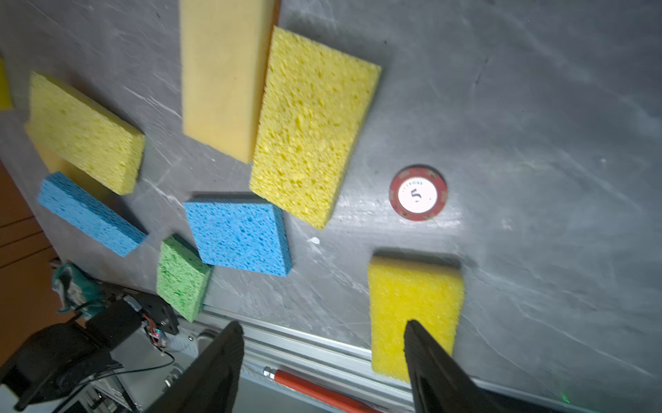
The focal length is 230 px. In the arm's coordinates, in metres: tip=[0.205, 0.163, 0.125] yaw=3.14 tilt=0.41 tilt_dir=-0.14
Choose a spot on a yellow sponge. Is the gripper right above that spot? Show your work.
Yellow sponge: pixel (320, 85)
Where the gripper would land: (375, 211)
Error right in the picture: about -0.041 m
Error up in the picture: about 0.088 m
Picture right, in the arm's axes = (cos(yaw), sin(yaw)) = (cos(3.14), sin(3.14)) = (-1.000, 0.002)
Picture up, in the arm's axes = (-sin(yaw), cos(yaw)) = (-0.002, -1.000)
Move = error right * picture right + error up * picture up = -0.041 * (-1.000, 0.002) + 0.088 * (-0.002, -1.000) = (0.041, -0.088) m
Target = tip + move = (0.205, 0.163) + (0.041, -0.088) = (0.246, 0.075) m
Length of the move = sqrt(0.041^2 + (-0.088)^2) = 0.097 m
Lined up (within 0.02 m)? 0.097 >= 0.02, so no
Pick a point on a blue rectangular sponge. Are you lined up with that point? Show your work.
Blue rectangular sponge: pixel (238, 230)
Where the gripper would land: (375, 211)
Error right in the picture: about -0.134 m
Error up in the picture: about -0.038 m
Picture right, in the arm's axes = (cos(yaw), sin(yaw)) = (cos(3.14), sin(3.14)) = (-1.000, 0.002)
Picture up, in the arm's axes = (-sin(yaw), cos(yaw)) = (-0.002, -1.000)
Move = error right * picture right + error up * picture up = -0.134 * (-1.000, 0.002) + (-0.038) * (-0.002, -1.000) = (0.134, 0.038) m
Target = tip + move = (0.205, 0.163) + (0.134, 0.038) = (0.339, 0.201) m
Length of the move = sqrt(0.134^2 + 0.038^2) = 0.139 m
Lined up (within 0.02 m)? 0.139 >= 0.02, so no
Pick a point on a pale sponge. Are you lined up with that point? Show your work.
Pale sponge: pixel (77, 128)
Where the gripper would land: (375, 211)
Error right in the picture: about -0.326 m
Error up in the picture: about 0.050 m
Picture right, in the arm's axes = (cos(yaw), sin(yaw)) = (cos(3.14), sin(3.14)) = (-1.000, 0.002)
Picture up, in the arm's axes = (-sin(yaw), cos(yaw)) = (-0.002, -1.000)
Move = error right * picture right + error up * picture up = -0.326 * (-1.000, 0.002) + 0.050 * (-0.002, -1.000) = (0.326, -0.051) m
Target = tip + move = (0.205, 0.163) + (0.326, -0.051) = (0.531, 0.112) m
Length of the move = sqrt(0.326^2 + (-0.051)^2) = 0.330 m
Lined up (within 0.02 m)? 0.330 >= 0.02, so no
